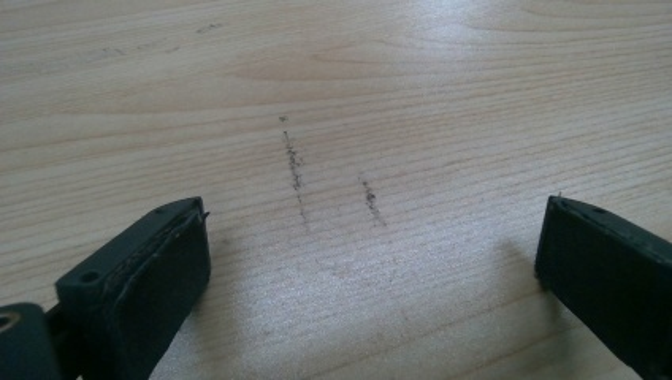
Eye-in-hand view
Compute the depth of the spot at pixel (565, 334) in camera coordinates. 0.089 metres
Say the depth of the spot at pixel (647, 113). 0.121 metres
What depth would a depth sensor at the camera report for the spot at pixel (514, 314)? 0.092 metres
